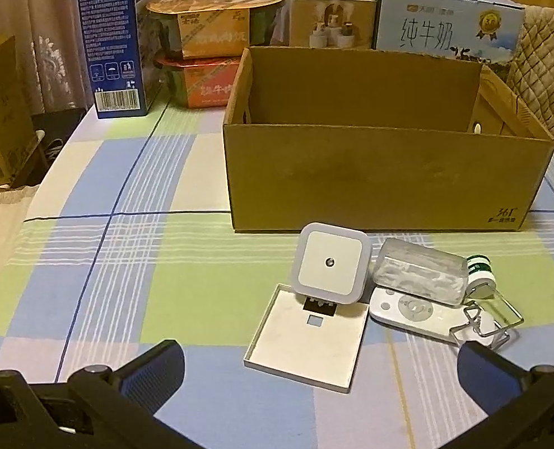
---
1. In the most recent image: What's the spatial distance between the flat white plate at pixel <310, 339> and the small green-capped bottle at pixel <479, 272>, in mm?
172
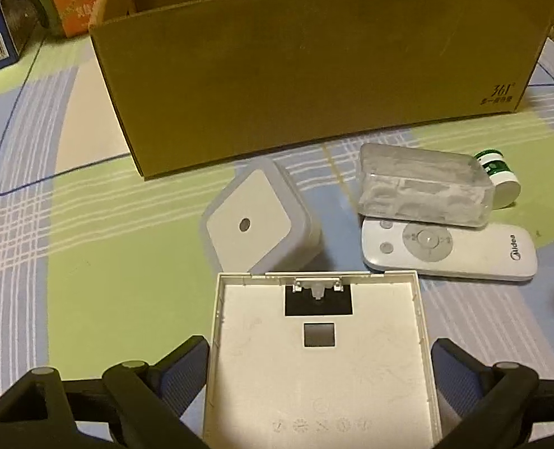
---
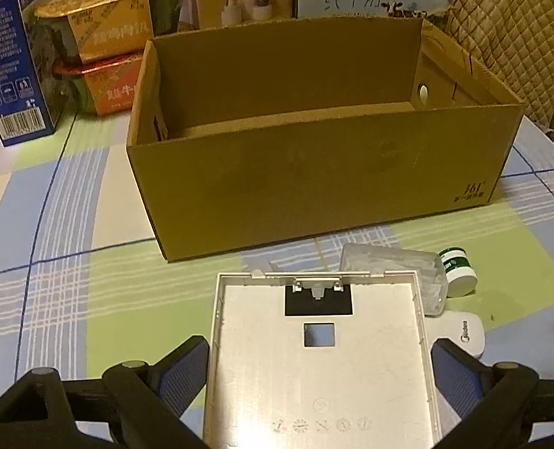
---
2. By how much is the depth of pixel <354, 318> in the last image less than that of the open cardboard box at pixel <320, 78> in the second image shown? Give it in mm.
102
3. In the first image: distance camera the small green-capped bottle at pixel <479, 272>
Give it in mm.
360
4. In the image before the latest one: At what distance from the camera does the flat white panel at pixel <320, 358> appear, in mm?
152
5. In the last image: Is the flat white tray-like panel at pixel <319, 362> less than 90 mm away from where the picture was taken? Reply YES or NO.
NO.
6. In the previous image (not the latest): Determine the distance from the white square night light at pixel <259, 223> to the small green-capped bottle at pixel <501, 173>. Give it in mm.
169
